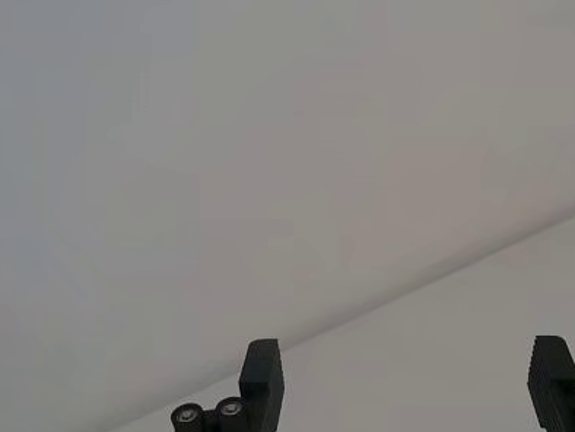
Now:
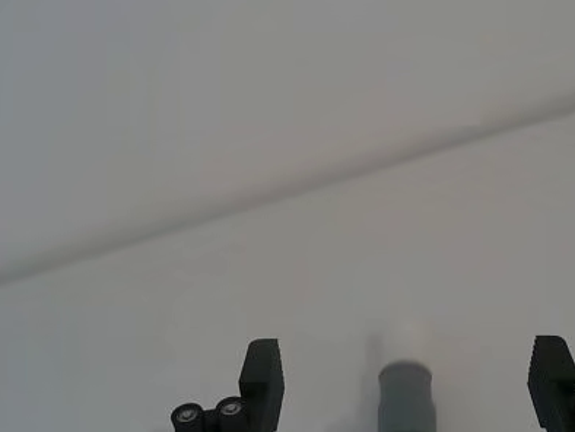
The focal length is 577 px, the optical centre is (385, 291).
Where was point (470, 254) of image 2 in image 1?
[334, 418]
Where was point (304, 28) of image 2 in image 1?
[165, 249]
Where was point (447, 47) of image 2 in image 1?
[295, 246]
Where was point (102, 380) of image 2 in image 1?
out of view
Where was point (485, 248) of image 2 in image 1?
[347, 411]
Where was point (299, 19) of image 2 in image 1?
[160, 242]
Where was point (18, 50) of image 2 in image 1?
out of view
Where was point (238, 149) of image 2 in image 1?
[123, 360]
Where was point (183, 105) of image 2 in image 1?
[65, 328]
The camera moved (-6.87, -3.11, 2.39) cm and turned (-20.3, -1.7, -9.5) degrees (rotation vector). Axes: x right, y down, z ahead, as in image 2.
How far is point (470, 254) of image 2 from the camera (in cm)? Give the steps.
Same point in image 1: (334, 418)
Lens distortion: small
Without the rotation = (334, 418) rotated by (20.3, 1.7, 9.5) degrees = (349, 203)
Parallax in x = 349 − 470 = -121 px
Pixels from centre = 349 − 385 = -36 px
Depth = (focal length × move right − pixels from centre × move ahead) / parallax = (577 × (-6.87) − (-36) × 2.39) / (-121) = (-3963.99 − (-86.04)) / (-121) = -3877.95 / (-121) = 32.0 cm
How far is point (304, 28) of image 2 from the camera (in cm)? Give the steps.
Same point in image 1: (165, 249)
Lens distortion: small
Without the rotation = (165, 249) rotated by (20.3, 1.7, 9.5) degrees = (191, -9)
Parallax in x = 191 − 304 = -113 px
Pixels from centre = 191 − 385 = -194 px
Depth = (focal length × move right − pixels from centre × move ahead) / parallax = (577 × (-6.87) − (-194) × 2.39) / (-113) = (-3963.99 − (-463.66)) / (-113) = -3500.33 / (-113) = 31.0 cm
